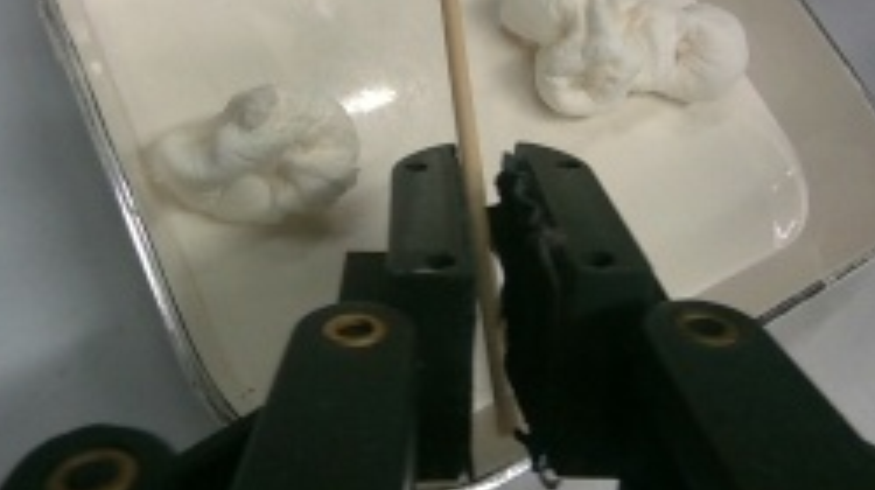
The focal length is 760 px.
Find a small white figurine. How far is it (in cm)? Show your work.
Position in the image: (257, 162)
Edge pixels: (172, 188), (351, 128)
Span in the image = √((351 - 172)² + (188 - 128)²) = 189 px
Physical span ≈ 2.7 cm
Depth = focal length · physical span / span in the image = 760 · 2.7 / 189 = 10.9 cm
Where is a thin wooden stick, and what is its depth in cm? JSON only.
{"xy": [456, 54], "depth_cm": 14.2}
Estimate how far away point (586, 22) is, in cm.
14.1
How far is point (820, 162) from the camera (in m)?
0.163
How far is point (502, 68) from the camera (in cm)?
14.8
